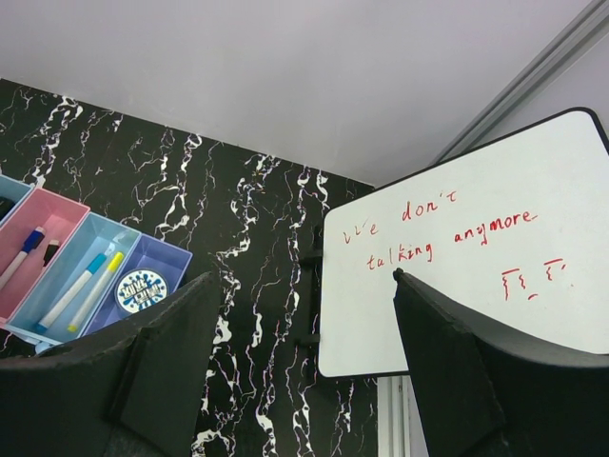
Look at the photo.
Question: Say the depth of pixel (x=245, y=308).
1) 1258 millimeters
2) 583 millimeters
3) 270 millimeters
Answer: 2)

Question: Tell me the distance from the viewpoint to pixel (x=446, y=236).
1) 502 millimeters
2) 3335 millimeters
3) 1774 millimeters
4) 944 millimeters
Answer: 1)

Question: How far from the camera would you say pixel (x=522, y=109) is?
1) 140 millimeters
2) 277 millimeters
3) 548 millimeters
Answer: 3)

